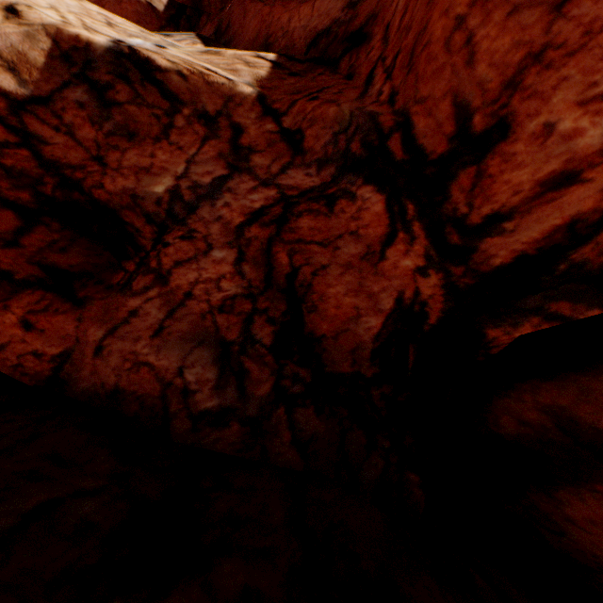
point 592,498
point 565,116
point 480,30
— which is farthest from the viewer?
point 592,498

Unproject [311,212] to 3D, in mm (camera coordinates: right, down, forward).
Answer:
(164, -1473, 4988)

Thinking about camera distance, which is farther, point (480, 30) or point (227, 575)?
point (480, 30)

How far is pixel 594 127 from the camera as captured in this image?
313 cm

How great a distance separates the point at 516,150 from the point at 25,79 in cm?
671

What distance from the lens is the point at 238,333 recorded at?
15.3 ft

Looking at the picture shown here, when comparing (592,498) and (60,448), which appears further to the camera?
(592,498)

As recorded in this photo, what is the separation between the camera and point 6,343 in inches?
179

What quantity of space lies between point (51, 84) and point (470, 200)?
635cm

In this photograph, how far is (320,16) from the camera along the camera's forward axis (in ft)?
22.4

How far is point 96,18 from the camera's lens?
5.32 m

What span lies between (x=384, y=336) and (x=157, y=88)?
5406mm

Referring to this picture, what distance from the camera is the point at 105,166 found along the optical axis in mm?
4668

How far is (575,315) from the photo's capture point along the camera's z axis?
13.0 feet

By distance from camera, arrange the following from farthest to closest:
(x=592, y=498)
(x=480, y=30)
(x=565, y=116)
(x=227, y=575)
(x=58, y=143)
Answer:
1. (x=592, y=498)
2. (x=58, y=143)
3. (x=480, y=30)
4. (x=565, y=116)
5. (x=227, y=575)

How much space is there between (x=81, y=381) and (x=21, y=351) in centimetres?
100

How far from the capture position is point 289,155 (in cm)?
514

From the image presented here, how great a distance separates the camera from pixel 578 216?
3.46 metres

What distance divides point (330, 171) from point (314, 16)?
4.90 m

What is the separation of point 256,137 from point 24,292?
4.46m

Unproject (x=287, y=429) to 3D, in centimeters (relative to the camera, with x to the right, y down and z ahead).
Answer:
(-21, 194, 457)

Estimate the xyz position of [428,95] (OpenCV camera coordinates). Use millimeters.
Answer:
(1737, -2822, 4133)

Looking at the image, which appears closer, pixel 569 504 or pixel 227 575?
pixel 227 575
